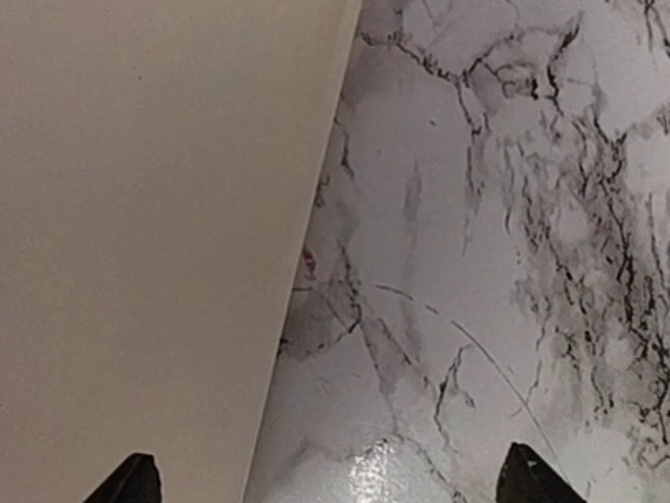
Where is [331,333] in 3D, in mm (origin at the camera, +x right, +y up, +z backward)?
(-1, -29, -203)

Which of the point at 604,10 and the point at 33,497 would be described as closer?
the point at 33,497

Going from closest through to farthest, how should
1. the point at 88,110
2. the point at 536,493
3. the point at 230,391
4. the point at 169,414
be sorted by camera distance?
the point at 536,493 → the point at 88,110 → the point at 169,414 → the point at 230,391

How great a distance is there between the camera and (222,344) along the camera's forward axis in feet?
0.616

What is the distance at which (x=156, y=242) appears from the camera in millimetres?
156

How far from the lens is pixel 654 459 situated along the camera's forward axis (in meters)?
0.146

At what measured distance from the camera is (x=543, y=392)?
0.165 meters

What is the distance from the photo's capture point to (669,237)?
149 millimetres

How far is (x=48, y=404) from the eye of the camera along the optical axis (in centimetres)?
14.0

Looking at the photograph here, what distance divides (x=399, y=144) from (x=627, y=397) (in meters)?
0.113

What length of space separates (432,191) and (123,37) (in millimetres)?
109

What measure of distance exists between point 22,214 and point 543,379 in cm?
15.3

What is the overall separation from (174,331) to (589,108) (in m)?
0.147

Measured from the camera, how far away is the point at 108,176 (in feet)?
0.455

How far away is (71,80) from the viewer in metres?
0.123

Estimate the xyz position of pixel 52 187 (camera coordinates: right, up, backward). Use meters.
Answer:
(-0.069, 0.014, -0.127)

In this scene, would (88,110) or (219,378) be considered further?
(219,378)

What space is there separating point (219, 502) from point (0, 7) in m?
0.185

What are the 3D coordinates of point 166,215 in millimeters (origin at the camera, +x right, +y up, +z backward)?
(-48, 10, -157)

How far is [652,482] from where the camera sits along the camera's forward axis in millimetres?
145

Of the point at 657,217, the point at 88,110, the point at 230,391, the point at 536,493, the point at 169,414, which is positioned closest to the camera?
the point at 536,493

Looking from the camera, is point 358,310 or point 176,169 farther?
point 358,310

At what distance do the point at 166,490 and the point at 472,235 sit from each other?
13.5 cm
